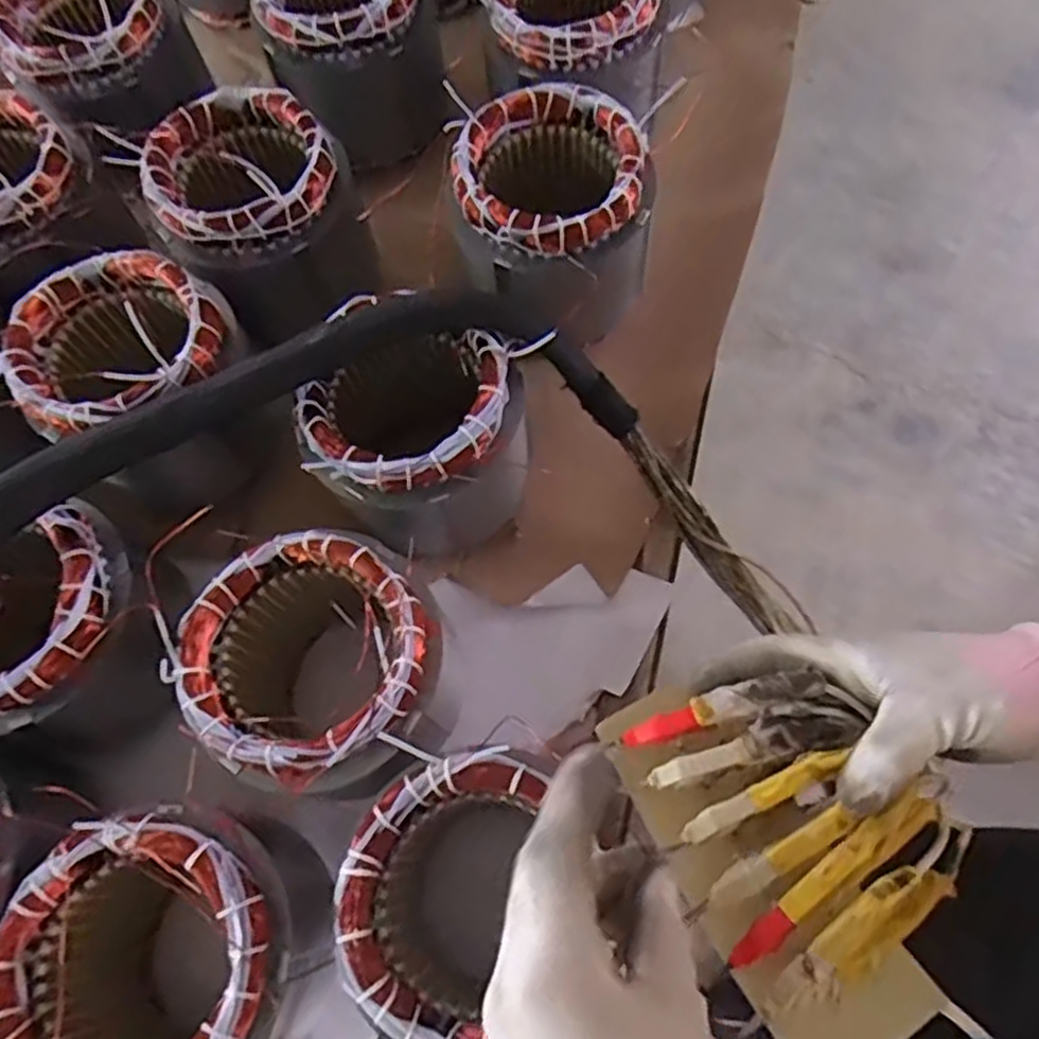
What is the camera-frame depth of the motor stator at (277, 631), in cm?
51.4
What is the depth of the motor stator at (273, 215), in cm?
64.1
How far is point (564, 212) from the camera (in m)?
0.561
